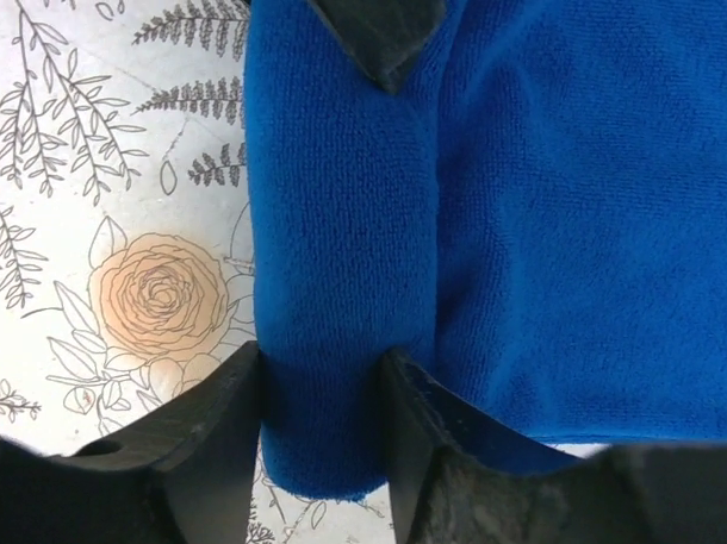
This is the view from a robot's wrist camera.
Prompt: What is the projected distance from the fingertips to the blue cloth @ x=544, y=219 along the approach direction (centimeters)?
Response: around 2.9 centimeters

